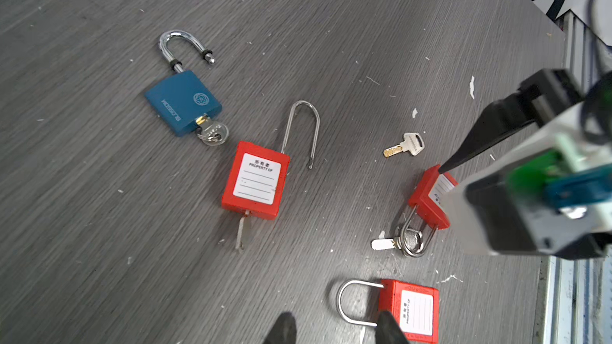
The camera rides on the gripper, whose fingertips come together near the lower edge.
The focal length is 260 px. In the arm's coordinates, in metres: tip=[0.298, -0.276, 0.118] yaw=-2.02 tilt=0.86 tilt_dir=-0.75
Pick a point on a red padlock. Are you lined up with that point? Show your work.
Red padlock: pixel (408, 300)
Spot straight below the gripper: (282, 304)
Error right in the picture ≈ 0.095 m
Error up in the picture ≈ 0.001 m
Picture right, in the arm's axes = (cos(yaw), sin(yaw)) = (cos(-2.02), sin(-2.02)) = (-0.434, -0.901)
Picture up, in the arm's axes = (-sin(yaw), cos(yaw)) = (0.901, -0.434)
Move = error right × picture right + error up × picture up = 0.095 × (-0.434, -0.901) + 0.001 × (0.901, -0.434) = (-0.040, -0.086) m
Goal = tip + move = (0.298, -0.276) + (-0.040, -0.086) = (0.258, -0.362) m
Distance to move = √((-0.040)² + (-0.086)²) = 0.095 m
Lined up (within 0.02 m)? 0.095 ≥ 0.02, so no
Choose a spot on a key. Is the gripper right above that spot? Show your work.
Key: pixel (413, 144)
Spot straight below the gripper: (282, 304)
Error right in the picture ≈ 0.127 m
Error up in the picture ≈ 0.140 m
Picture right, in the arm's axes = (cos(yaw), sin(yaw)) = (cos(-2.02), sin(-2.02)) = (-0.434, -0.901)
Picture up, in the arm's axes = (-sin(yaw), cos(yaw)) = (0.901, -0.434)
Move = error right × picture right + error up × picture up = 0.127 × (-0.434, -0.901) + 0.140 × (0.901, -0.434) = (0.071, -0.175) m
Goal = tip + move = (0.298, -0.276) + (0.071, -0.175) = (0.369, -0.451) m
Distance to move = √(0.071² + (-0.175)²) = 0.189 m
Lined up (within 0.02 m)? 0.189 ≥ 0.02, so no
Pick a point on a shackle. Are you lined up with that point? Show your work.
Shackle: pixel (176, 34)
Spot straight below the gripper: (282, 304)
Error right in the picture ≈ -0.099 m
Error up in the picture ≈ 0.189 m
Picture right, in the arm's axes = (cos(yaw), sin(yaw)) = (cos(-2.02), sin(-2.02)) = (-0.434, -0.901)
Picture up, in the arm's axes = (-sin(yaw), cos(yaw)) = (0.901, -0.434)
Move = error right × picture right + error up × picture up = -0.099 × (-0.434, -0.901) + 0.189 × (0.901, -0.434) = (0.213, 0.007) m
Goal = tip + move = (0.298, -0.276) + (0.213, 0.007) = (0.511, -0.269) m
Distance to move = √(0.213² + 0.007²) = 0.213 m
Lined up (within 0.02 m)? 0.213 ≥ 0.02, so no
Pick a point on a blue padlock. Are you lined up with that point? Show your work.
Blue padlock: pixel (181, 100)
Spot straight below the gripper: (282, 304)
Error right in the picture ≈ -0.084 m
Error up in the picture ≈ 0.130 m
Picture right, in the arm's axes = (cos(yaw), sin(yaw)) = (cos(-2.02), sin(-2.02)) = (-0.434, -0.901)
Picture up, in the arm's axes = (-sin(yaw), cos(yaw)) = (0.901, -0.434)
Move = error right × picture right + error up × picture up = -0.084 × (-0.434, -0.901) + 0.130 × (0.901, -0.434) = (0.154, 0.019) m
Goal = tip + move = (0.298, -0.276) + (0.154, 0.019) = (0.452, -0.257) m
Distance to move = √(0.154² + 0.019²) = 0.155 m
Lined up (within 0.02 m)? 0.155 ≥ 0.02, so no
